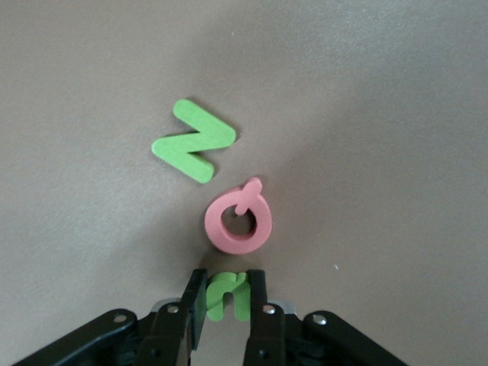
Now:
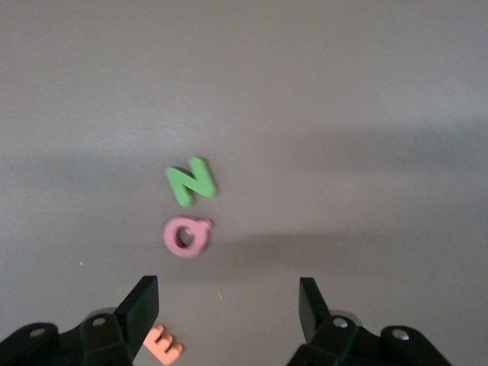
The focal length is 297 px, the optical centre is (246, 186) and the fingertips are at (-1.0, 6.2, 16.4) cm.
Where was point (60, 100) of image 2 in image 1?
out of view
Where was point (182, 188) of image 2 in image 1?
[190, 156]
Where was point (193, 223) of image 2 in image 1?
[237, 194]
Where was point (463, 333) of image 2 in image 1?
out of view
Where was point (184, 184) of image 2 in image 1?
[189, 149]
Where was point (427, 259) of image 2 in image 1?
out of view
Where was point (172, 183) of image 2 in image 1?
[173, 160]
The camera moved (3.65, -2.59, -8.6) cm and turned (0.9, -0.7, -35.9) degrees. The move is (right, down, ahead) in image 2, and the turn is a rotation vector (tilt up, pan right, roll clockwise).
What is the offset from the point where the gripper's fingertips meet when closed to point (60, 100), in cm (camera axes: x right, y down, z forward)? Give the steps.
In image 1: out of view, so can't triangulate
Estimated depth ≈ 23.7 cm
Right of the camera ≈ -15.0 cm
Down from the camera ≈ -7.0 cm
Offset = (right, down, depth) - fingertips = (-15.0, -7.0, 23.7) - (-1.0, 6.2, 16.4) = (-14.0, -13.2, 7.3) cm
If I closed now, would that point be between the fingertips? no
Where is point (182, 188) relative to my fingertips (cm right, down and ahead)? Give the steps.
In image 1: (190, 156)
Lens distortion: small
With the camera's turn undone = (190, 156) rotated by (-0.9, 0.7, 35.9) degrees = (220, 135)
Parallax in y = 135 - 188 = -53 px
Pixels from centre = 135 - 186 = -51 px
Depth = (focal length · move down - pixels from centre · move ahead) / parallax = (297 · (-2.59) - (-51) · (-8.6)) / (-53) = (-769.23 - 438.6) / (-53) = -1207.83 / (-53) = 22.8 cm
Right of the camera = (x - centre x) · depth / focal length = (182 - 246) · 22.8 / 297 = -4.9 cm
Down from the camera = (y - centre y) · depth / focal length = (188 - 186) · 22.8 / 297 = 0.2 cm
Offset = (right, down, depth) - fingertips = (-4.9, 0.2, 22.8) - (-1.0, 6.2, 16.4) = (-3.9, -6.0, 6.4) cm
If I closed now, would that point be between the fingertips? no
